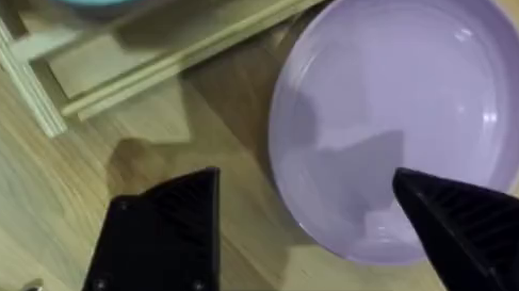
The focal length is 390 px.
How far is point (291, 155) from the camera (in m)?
0.241
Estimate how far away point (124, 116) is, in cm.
22.2
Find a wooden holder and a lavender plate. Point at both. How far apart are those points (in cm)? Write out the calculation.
Wooden holder: pixel (95, 80), depth ≈ 21.1 cm
Lavender plate: pixel (415, 90), depth ≈ 25.1 cm
Gap in the image plane ≈ 19.4 cm
Depth gap = 25.1 - 21.1 = 4.0 cm
Straight-line distance = sqrt(gap in the image plane^2 + depth gap^2) = sqrt(19.4^2 + 4.0^2) = 19.8 cm
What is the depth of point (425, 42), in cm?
24.3
